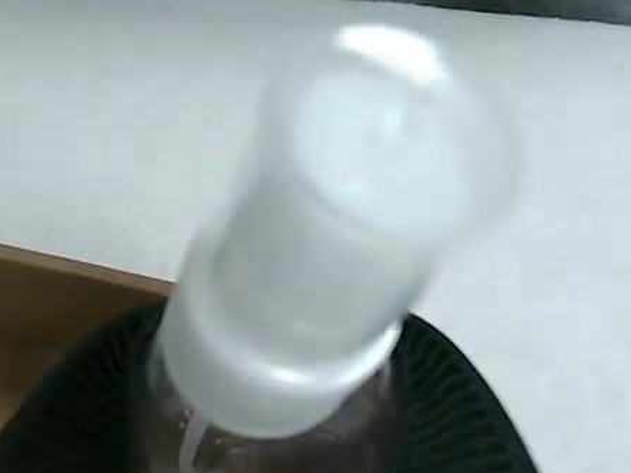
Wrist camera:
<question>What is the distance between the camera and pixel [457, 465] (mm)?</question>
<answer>about 92 millimeters</answer>
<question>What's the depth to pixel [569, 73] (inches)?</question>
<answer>about 11.0 inches</answer>
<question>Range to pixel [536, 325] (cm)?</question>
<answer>about 20.8 centimeters</answer>
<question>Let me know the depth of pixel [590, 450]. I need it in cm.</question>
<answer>about 18.6 centimeters</answer>
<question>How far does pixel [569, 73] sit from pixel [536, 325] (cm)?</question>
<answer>about 12.7 centimeters</answer>
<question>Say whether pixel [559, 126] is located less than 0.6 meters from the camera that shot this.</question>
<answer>yes</answer>
